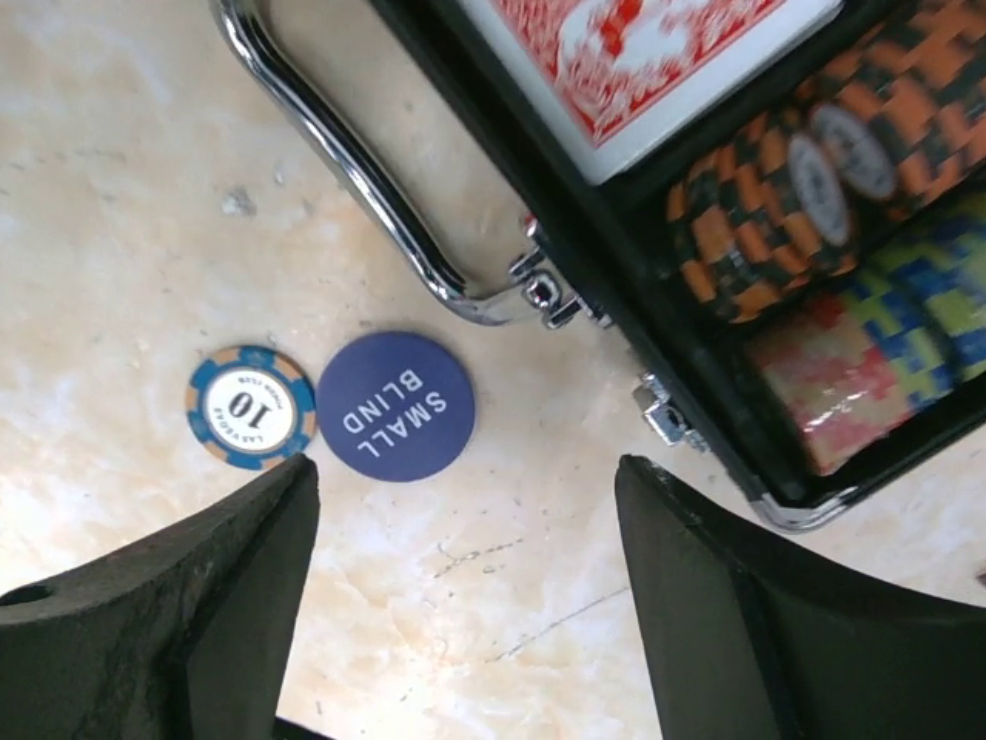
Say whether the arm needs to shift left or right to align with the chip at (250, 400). Pretty sure it's left.
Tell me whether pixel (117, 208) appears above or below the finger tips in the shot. In the shot, pixel (117, 208) is above the finger tips.
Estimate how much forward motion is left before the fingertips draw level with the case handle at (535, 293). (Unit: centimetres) Still 3.9 centimetres.
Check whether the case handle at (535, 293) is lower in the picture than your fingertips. No.
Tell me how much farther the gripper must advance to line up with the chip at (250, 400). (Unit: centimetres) Estimated 4.4 centimetres.
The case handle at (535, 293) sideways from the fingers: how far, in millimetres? Around 15 millimetres to the right.
